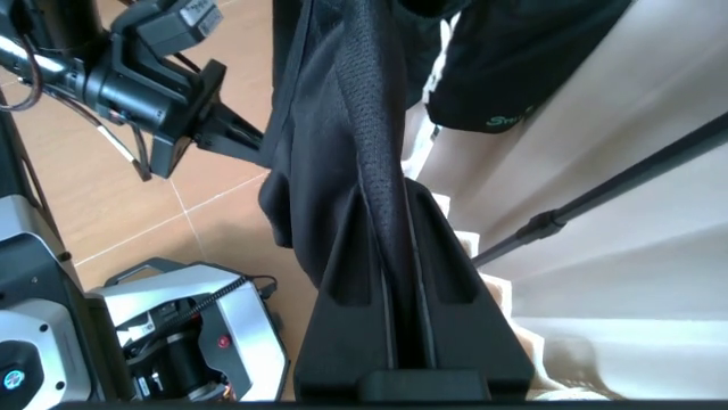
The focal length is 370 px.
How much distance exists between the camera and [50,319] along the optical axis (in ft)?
1.222

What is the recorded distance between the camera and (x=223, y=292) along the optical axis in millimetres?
932

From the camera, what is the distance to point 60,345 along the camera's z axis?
36.6cm

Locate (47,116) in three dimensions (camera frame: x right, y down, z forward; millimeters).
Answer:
(-1126, -315, 1290)

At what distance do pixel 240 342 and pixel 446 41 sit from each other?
2.704 feet

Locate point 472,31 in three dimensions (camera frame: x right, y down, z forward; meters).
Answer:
(0.141, -0.221, 0.464)

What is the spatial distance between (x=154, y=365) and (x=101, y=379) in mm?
633

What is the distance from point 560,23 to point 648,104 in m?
0.185

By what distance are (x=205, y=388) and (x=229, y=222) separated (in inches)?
20.53

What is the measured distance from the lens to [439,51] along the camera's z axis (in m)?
0.471

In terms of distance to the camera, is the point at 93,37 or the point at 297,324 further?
the point at 297,324

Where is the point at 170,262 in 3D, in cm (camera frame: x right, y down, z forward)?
(-52.4, 15.7, 99.3)

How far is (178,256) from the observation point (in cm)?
118.8

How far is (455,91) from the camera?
0.587 meters

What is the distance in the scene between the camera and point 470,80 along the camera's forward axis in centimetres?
56.8

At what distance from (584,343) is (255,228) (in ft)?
3.394

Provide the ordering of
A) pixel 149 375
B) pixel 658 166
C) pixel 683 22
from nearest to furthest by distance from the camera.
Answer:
1. pixel 658 166
2. pixel 683 22
3. pixel 149 375

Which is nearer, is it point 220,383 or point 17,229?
point 17,229

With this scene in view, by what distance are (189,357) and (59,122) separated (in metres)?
1.001

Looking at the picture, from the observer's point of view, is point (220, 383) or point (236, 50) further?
point (236, 50)

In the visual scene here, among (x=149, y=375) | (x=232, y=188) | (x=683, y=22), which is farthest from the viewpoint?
(x=232, y=188)

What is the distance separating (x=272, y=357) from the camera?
35.85 inches

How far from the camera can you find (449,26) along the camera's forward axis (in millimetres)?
430
